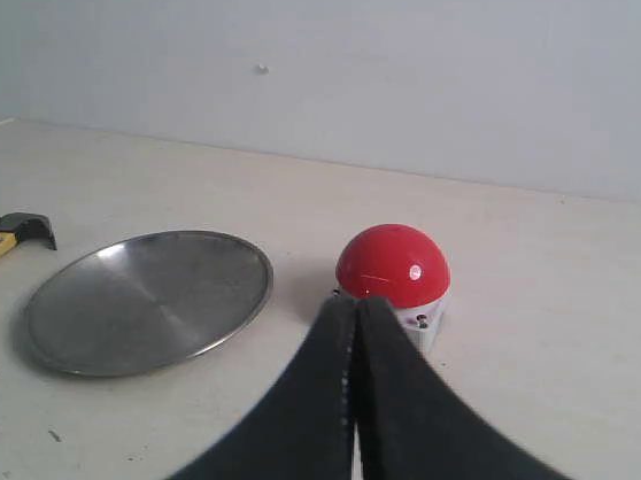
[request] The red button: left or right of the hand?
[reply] right
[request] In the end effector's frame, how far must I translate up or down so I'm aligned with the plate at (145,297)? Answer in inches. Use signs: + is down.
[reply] 7.8
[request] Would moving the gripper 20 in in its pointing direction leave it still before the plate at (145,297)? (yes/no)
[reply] no
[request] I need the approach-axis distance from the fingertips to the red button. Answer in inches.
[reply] 11.0
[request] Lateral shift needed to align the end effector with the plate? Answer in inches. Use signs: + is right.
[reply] -7.1
